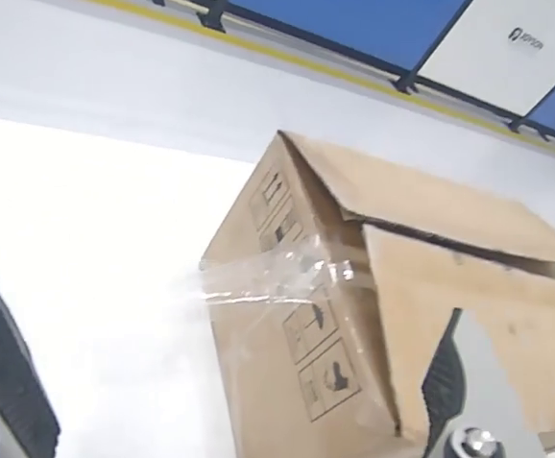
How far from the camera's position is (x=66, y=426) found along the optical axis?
0.291 meters

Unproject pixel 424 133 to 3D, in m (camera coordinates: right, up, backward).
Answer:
(0.901, 0.577, -3.038)

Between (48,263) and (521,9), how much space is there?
3580 mm

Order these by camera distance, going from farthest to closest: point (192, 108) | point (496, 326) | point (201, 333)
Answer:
point (192, 108) → point (201, 333) → point (496, 326)

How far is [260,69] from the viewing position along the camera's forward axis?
2476 mm

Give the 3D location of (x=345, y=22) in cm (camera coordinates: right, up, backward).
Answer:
(37.9, 117.8, -284.6)

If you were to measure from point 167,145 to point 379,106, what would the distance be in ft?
5.557

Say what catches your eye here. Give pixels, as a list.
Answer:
- box [502,339]

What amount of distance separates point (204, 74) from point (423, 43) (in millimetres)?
1672

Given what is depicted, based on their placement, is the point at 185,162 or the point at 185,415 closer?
the point at 185,415

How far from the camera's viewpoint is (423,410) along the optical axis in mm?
237

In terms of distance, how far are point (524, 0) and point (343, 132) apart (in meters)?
1.647

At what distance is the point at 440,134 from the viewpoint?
10.320ft

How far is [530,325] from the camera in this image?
34.7 centimetres

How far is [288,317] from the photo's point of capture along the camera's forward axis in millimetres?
312

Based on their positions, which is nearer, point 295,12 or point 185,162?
point 185,162

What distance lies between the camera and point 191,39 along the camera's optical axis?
2.314 metres

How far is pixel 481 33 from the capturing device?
127.05 inches
